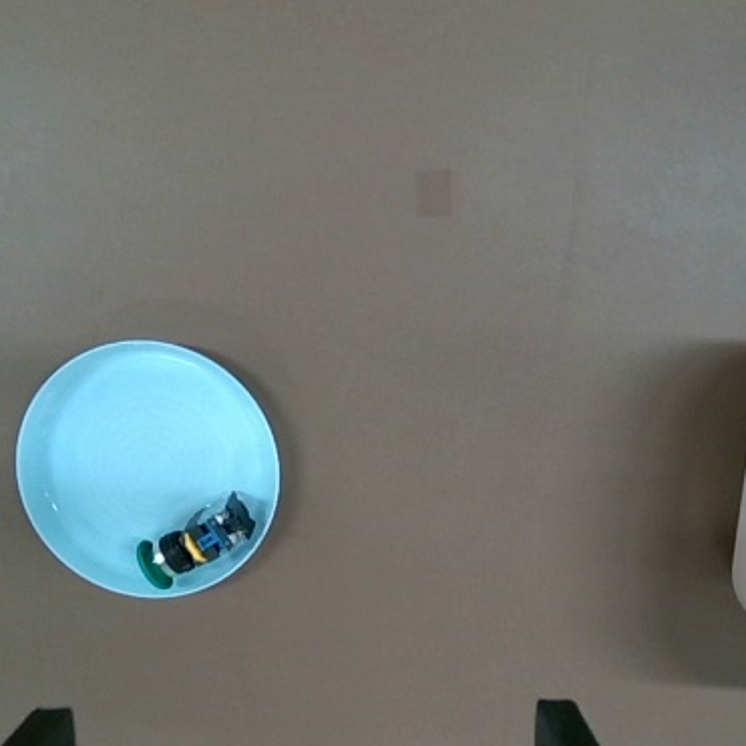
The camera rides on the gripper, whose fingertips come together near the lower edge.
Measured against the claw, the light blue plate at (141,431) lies left.
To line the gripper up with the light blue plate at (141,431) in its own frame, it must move 2.4 centimetres up.
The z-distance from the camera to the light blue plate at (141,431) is 55.2 centimetres.
